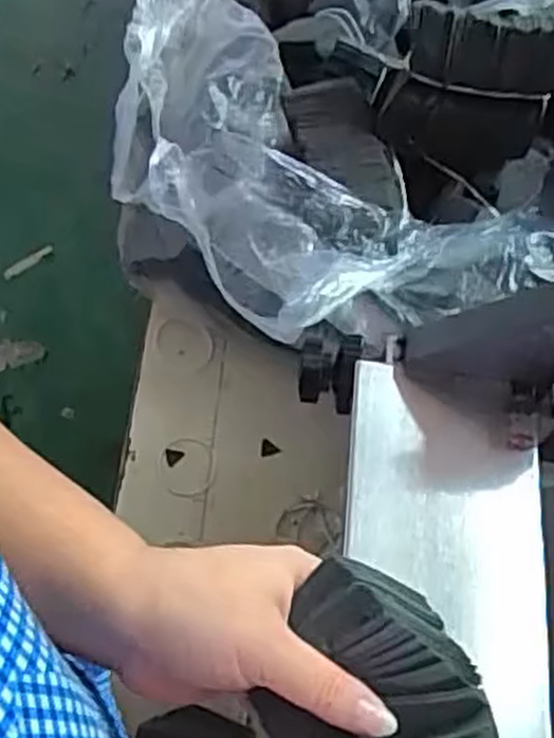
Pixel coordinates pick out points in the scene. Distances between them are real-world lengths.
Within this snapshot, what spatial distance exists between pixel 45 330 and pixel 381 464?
3.712 ft

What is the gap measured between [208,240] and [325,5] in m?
0.247

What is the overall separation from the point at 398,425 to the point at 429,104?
20.1 cm

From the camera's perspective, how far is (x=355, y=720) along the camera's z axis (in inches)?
12.82

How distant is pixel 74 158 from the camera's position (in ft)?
5.014

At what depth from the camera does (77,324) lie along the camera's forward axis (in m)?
1.471

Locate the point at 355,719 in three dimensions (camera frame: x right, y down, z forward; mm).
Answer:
(30, 136, 326)

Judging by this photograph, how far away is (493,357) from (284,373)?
0.265m

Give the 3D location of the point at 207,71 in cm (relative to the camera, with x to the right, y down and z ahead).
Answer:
(-4.8, -20.4, 57.8)

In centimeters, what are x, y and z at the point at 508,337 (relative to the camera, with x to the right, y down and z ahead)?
(12.0, -1.6, 44.2)

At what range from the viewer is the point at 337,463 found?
0.647 metres

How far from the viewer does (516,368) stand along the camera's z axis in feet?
1.515

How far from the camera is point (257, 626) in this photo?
32.1cm

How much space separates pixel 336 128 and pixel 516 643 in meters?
0.479

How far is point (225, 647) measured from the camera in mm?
319

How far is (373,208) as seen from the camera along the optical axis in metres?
0.512

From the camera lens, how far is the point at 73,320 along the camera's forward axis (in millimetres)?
1476

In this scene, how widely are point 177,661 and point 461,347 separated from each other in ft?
0.741
